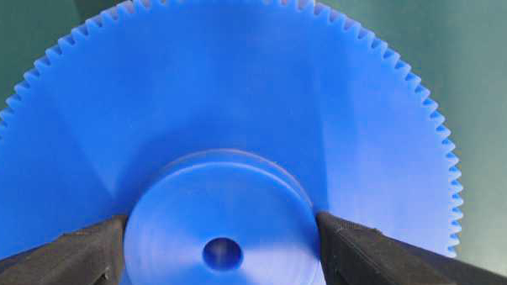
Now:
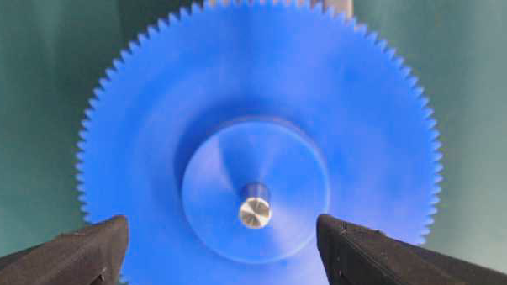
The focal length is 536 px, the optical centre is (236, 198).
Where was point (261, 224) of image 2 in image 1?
moved
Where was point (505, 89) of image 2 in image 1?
[492, 54]
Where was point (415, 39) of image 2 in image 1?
[388, 13]
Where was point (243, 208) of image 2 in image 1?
moved
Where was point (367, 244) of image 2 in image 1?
on the gripper
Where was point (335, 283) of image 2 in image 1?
on the gripper
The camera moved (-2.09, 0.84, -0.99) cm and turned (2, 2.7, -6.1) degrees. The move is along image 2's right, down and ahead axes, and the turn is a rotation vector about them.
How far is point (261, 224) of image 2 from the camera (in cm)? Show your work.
Match in image 1: it moved, so can't triangulate
Depth by eye: about 20.7 cm
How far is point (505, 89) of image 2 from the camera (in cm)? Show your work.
Match in image 1: (492, 54)
Lens distortion: small
With the camera's turn undone = (492, 54) rotated by (-2, -2.7, 6.1) degrees = (472, 102)
Disparity in x = 472 - 505 = -33 px
Pixels from centre = 472 - 236 = 236 px
Depth = (focal length * move right - pixels from centre * move ahead) / disparity = (536 * (-2.09) - 236 * (-0.99)) / (-33) = (-1120.24 - (-233.64)) / (-33) = -886.6 / (-33) = 26.9 cm
